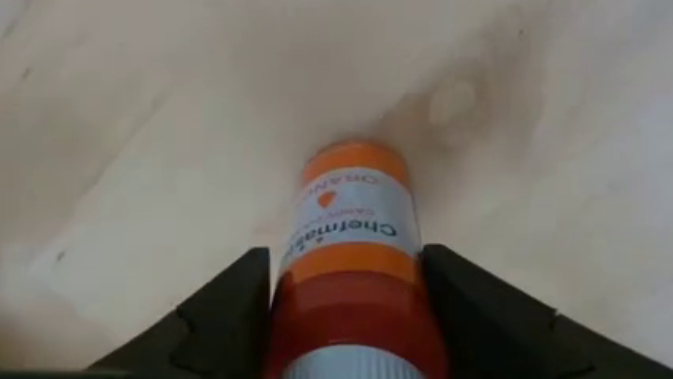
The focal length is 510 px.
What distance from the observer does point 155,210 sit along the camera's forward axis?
16.7 cm

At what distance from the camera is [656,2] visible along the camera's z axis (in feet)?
0.437

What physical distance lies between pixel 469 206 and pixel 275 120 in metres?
0.064

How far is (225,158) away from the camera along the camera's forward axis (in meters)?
0.157

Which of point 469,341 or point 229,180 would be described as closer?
point 469,341

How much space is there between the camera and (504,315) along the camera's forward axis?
0.249ft

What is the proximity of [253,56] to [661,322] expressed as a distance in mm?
156

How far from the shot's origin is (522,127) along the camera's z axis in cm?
14.9

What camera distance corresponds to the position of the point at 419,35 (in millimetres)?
138

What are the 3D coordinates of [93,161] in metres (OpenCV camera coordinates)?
(-0.079, -0.009, 0.159)

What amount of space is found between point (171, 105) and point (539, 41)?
10.4 cm

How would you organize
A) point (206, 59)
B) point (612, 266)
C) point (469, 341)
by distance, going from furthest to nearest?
1. point (612, 266)
2. point (206, 59)
3. point (469, 341)

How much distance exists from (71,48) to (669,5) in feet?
0.524

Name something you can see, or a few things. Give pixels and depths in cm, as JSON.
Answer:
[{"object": "orange-capped bottle", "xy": [349, 262], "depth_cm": 9.1}]

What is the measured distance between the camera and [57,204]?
16.7 cm

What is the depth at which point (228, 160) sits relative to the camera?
15.7 centimetres

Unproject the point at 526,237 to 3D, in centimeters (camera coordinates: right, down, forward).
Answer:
(5.8, 1.5, 16.5)

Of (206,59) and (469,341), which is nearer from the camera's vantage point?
(469,341)
